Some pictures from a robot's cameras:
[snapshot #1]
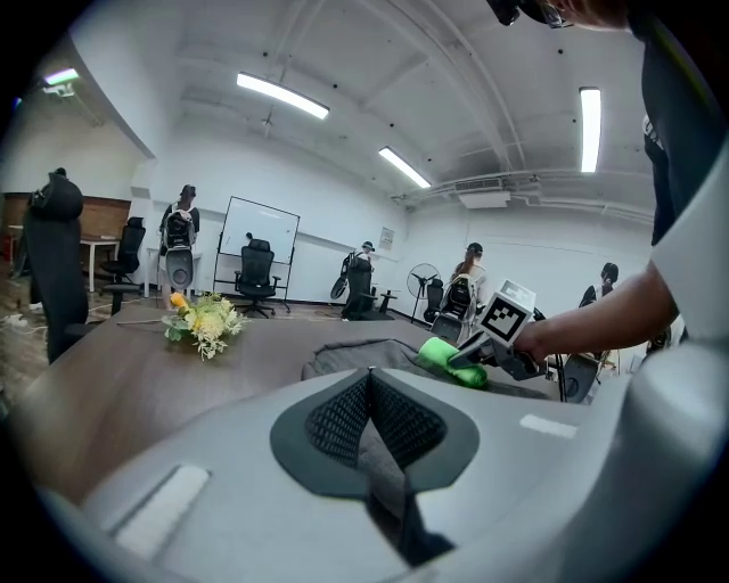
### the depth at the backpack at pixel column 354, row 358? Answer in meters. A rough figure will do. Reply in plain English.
Estimated at 0.4 m.

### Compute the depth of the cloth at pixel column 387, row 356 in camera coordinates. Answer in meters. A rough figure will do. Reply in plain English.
Somewhere near 0.4 m.

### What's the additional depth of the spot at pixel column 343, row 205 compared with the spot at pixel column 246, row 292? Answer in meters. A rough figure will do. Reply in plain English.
It's 1.5 m deeper.

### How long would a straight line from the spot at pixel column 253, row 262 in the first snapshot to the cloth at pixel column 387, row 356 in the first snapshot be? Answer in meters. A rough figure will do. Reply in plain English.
About 2.6 m, straight-line.

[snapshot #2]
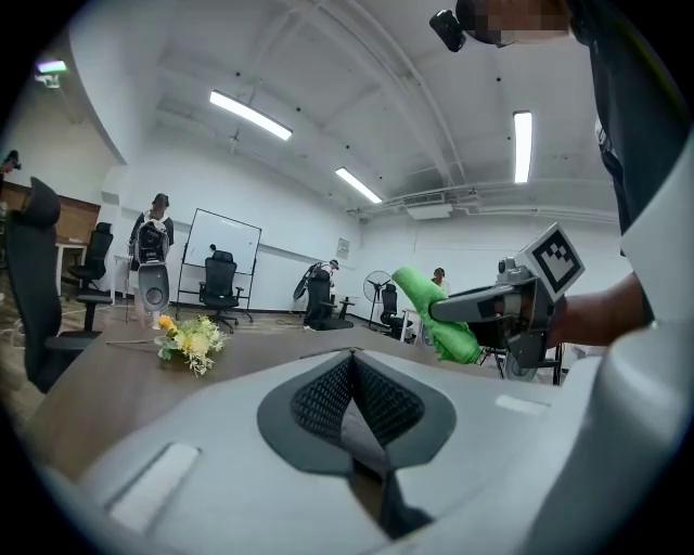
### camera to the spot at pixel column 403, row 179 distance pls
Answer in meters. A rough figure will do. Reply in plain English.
Around 3.1 m.

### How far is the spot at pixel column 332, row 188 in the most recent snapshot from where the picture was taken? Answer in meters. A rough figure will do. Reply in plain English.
About 3.7 m.

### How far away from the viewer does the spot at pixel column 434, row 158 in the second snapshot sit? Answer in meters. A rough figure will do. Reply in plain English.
I'd say 2.2 m.

